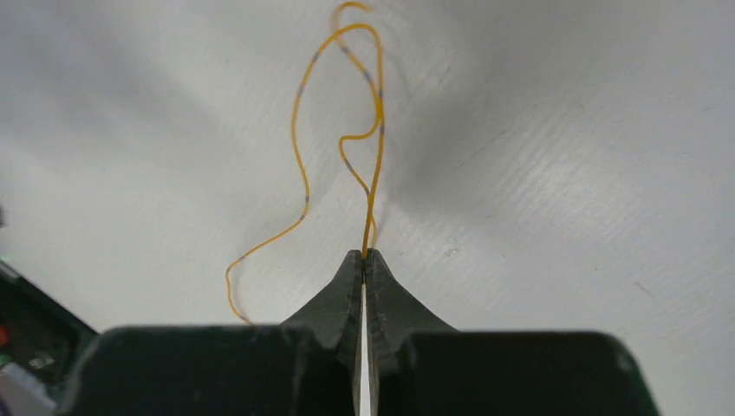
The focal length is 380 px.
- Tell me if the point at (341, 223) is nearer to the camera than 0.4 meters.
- yes
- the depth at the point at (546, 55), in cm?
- 14.5 centimeters
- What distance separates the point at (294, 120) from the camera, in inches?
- 7.2 inches
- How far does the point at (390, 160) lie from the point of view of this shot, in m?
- 0.176 meters
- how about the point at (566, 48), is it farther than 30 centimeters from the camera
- no
